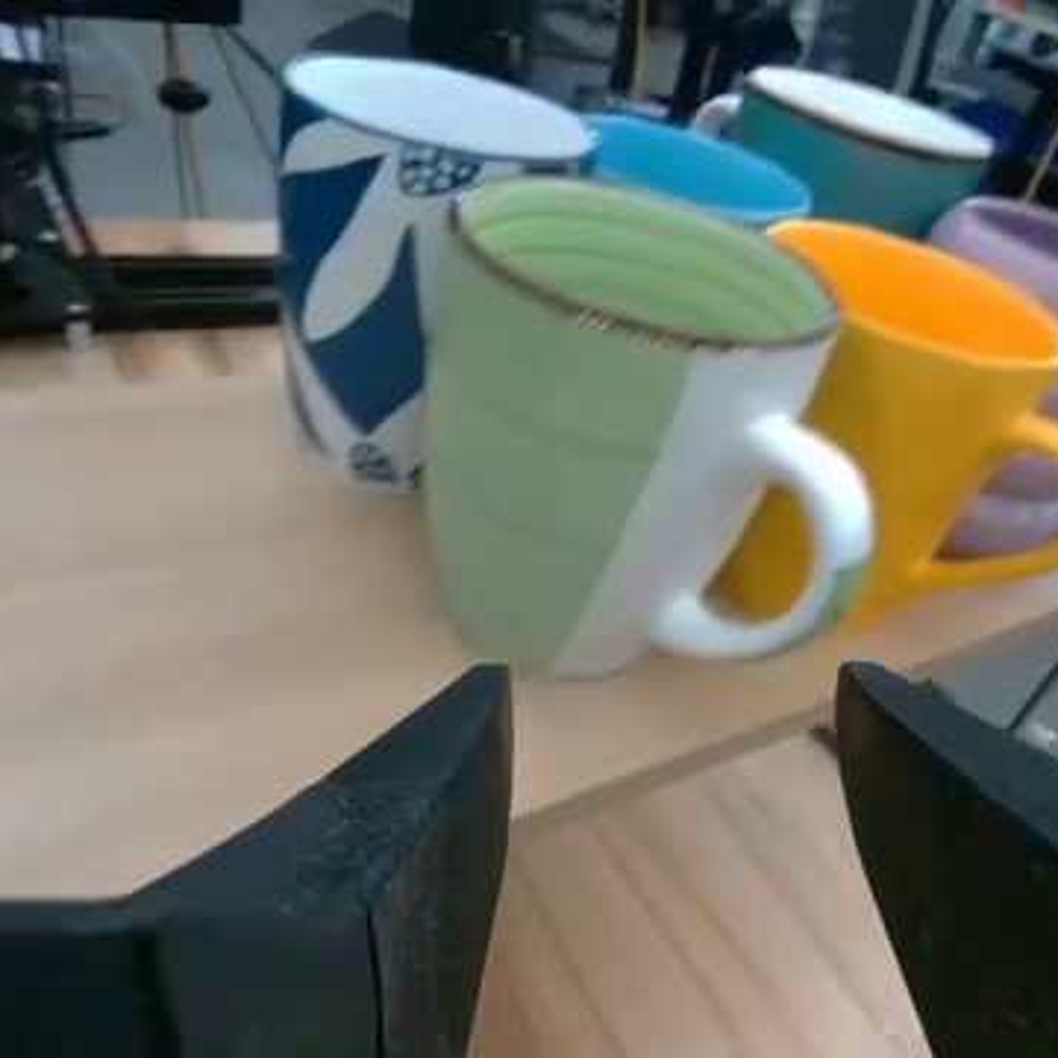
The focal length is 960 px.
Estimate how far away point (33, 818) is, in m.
0.18
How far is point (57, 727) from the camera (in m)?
0.20
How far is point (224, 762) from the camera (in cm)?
20.6
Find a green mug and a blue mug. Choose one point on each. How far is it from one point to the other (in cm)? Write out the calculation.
Green mug: pixel (633, 274), depth ≈ 24.3 cm
Blue mug: pixel (409, 130), depth ≈ 23.0 cm
Gap across the image ≈ 6.3 cm
Depth gap = 24.3 - 23.0 = 1.3 cm
Total distance = sqrt(gap across the image^2 + depth gap^2) = sqrt(6.3^2 + 1.3^2) = 6.4 cm
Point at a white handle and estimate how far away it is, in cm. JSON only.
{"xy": [800, 459], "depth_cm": 19.2}
